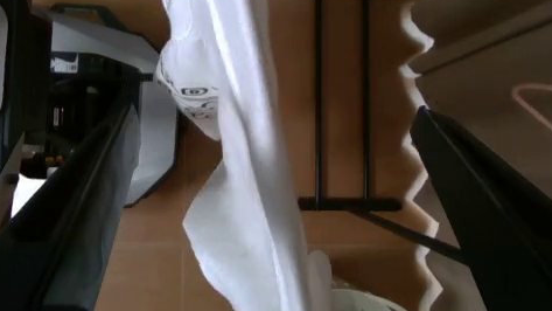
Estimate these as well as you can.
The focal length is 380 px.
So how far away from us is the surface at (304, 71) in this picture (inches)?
Roughly 47.0 in.
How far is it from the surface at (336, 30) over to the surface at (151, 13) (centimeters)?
Just about 60.1 cm.
